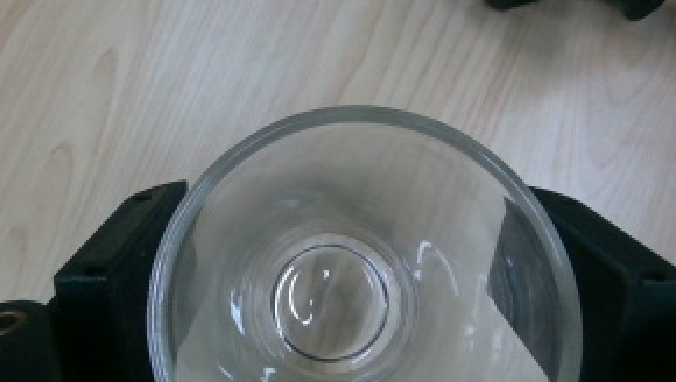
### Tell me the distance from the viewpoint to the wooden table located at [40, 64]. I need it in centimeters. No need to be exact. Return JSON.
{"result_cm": 23}

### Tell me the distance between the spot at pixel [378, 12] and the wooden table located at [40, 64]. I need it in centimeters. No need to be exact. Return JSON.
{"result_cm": 16}

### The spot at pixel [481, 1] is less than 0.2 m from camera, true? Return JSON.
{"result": false}

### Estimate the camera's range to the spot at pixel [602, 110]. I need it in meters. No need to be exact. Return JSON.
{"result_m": 0.23}

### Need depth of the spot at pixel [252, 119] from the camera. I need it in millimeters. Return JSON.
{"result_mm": 227}

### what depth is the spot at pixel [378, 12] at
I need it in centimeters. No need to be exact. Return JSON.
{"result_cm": 24}

